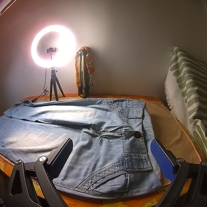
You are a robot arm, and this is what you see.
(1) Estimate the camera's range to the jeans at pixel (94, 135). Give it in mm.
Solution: 309 mm.
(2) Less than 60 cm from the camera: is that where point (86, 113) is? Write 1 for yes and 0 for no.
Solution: 1
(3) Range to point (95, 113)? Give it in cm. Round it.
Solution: 41 cm.
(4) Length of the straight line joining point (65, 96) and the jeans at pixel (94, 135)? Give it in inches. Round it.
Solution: 19 in.
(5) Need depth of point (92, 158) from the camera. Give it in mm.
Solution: 235 mm.
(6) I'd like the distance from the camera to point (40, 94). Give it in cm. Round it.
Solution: 68 cm.
